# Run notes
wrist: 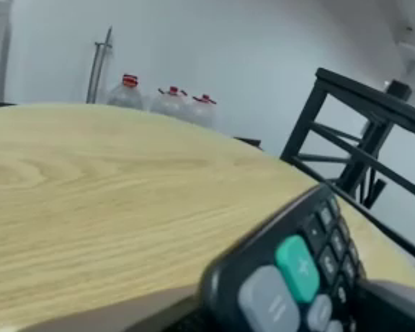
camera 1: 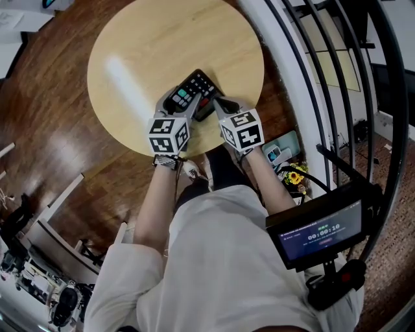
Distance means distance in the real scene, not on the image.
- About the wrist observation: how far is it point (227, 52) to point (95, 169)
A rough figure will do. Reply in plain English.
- Around 6 feet, point to point.
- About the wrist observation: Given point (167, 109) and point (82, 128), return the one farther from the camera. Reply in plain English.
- Point (167, 109) is the farther one.
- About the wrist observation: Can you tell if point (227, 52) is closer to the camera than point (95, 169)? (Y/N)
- N
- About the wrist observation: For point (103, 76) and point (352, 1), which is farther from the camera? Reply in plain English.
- Point (352, 1) is more distant.
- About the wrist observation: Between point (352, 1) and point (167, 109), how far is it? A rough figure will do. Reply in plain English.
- Approximately 8 feet.
